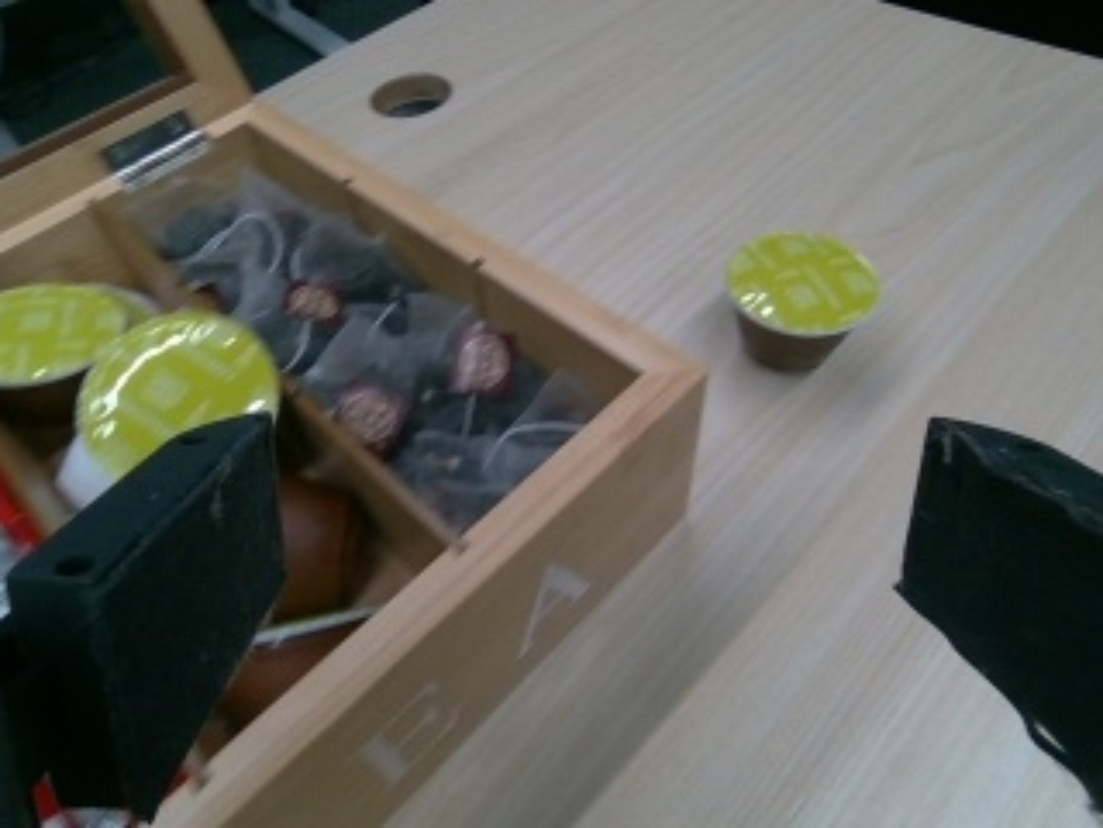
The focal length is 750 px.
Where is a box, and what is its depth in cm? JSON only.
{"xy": [484, 591], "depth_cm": 17.3}
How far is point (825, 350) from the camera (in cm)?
27.4
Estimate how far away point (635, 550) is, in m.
0.239
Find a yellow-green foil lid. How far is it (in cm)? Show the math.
Location: (804, 284)
Edges: (729, 284), (877, 284)
Size in the image = 877 - 729 = 148 px
Real size: about 5.2 cm
Distance = focal length * real size / size in the image = 750 * 5.2 / 148 = 26.4 cm
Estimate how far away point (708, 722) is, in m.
0.215
